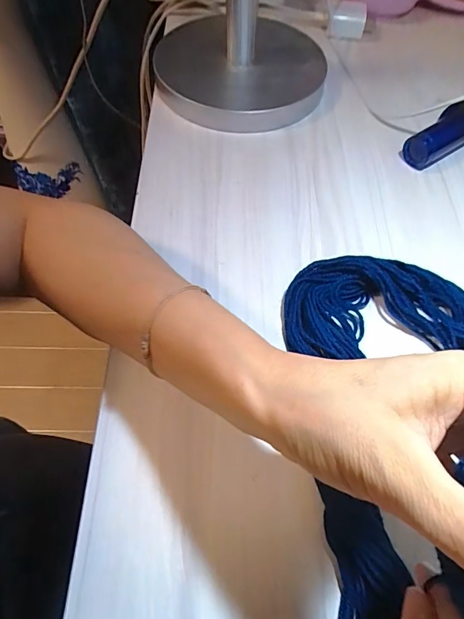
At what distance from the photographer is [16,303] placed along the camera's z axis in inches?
47.83

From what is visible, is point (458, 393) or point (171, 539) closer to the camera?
point (458, 393)

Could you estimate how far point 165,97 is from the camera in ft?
1.30

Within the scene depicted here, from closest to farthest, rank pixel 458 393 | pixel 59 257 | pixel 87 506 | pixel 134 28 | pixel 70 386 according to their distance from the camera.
pixel 458 393
pixel 87 506
pixel 59 257
pixel 134 28
pixel 70 386

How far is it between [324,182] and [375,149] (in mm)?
66

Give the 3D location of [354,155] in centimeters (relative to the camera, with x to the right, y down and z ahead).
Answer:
(11.8, -14.6, 37.6)

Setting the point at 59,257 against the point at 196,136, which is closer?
the point at 59,257

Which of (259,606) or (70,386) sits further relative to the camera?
(70,386)

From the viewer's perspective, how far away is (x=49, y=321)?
3.970 feet

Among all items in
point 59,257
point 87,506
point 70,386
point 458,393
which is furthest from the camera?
point 70,386

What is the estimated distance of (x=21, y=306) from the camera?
3.994 ft

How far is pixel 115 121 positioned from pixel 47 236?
52.8 cm

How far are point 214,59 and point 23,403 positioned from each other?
40.37 inches

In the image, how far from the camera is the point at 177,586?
20.2 cm

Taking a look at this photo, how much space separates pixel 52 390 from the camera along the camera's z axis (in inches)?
43.21

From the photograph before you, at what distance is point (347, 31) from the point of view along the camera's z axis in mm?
475

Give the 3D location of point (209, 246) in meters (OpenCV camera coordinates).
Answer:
(-0.017, -0.049, 0.313)

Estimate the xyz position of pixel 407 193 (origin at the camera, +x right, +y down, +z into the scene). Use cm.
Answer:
(15.9, -10.5, 35.5)

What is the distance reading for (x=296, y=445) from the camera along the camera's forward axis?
141mm

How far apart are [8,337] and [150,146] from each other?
1030 mm

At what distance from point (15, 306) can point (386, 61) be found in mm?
1162

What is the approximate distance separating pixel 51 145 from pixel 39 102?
0.08m

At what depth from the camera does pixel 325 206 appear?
34.7 cm
